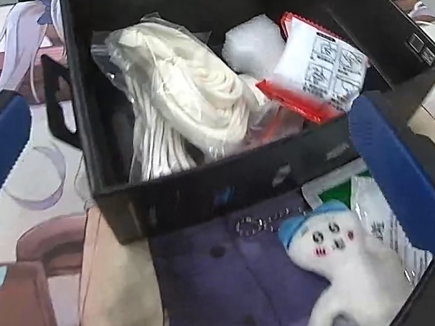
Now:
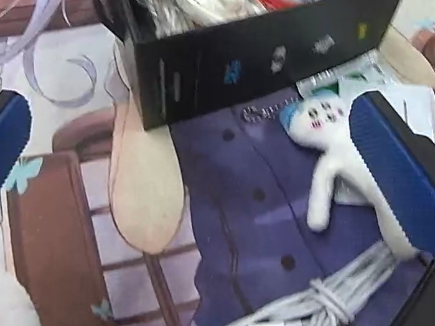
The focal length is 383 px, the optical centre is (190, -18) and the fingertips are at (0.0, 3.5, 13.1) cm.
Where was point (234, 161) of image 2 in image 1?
[222, 282]
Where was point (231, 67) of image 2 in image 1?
[223, 192]
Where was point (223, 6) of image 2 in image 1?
[214, 110]
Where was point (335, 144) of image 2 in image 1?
[340, 275]
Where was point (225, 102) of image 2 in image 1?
[216, 214]
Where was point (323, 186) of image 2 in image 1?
out of view
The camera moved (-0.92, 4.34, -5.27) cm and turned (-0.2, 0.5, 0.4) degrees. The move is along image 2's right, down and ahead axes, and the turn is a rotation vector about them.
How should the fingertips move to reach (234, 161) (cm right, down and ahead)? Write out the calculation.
In image 1: (222, 282)
Lens distortion: too large to triangulate
Estimated depth ≈ 19.2 cm
Right of the camera ≈ 2.4 cm
Down from the camera ≈ 9.8 cm
Offset = (right, down, depth) − fingertips = (2.4, 9.8, 19.2) − (0.0, 3.5, 13.1) = (2.4, 6.3, 6.1) cm
Would closing now pinch that exact spot? no
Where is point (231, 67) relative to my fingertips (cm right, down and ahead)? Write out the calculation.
In image 1: (223, 192)
Lens distortion: too large to triangulate
Estimated depth ≈ 19.6 cm
Right of the camera = (x − centre x) × depth / focal length = (231 − 190) × 19.6 / 383 = 2.1 cm
Down from the camera = (y − centre y) × depth / focal length = (67 − (-18)) × 19.6 / 383 = 4.3 cm
Offset = (right, down, depth) − fingertips = (2.1, 4.3, 19.6) − (0.0, 3.5, 13.1) = (2.1, 0.8, 6.5) cm
Would closing now pinch that exact spot? no
